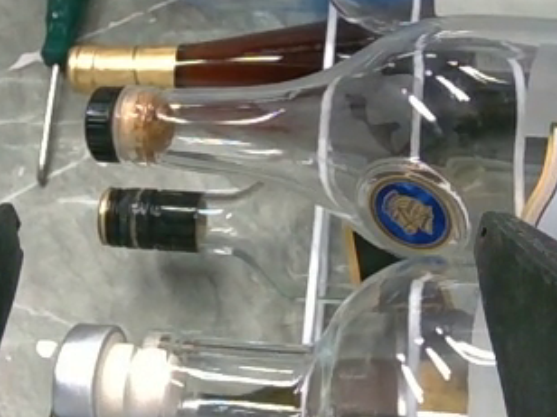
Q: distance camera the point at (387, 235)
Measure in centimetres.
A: About 25.6 centimetres from the camera.
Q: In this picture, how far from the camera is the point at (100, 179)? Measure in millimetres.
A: That's 441 millimetres.
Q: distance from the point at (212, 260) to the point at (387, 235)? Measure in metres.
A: Approximately 0.180 metres.
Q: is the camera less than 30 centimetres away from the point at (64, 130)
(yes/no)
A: no
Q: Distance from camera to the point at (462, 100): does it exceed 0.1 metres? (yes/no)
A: yes
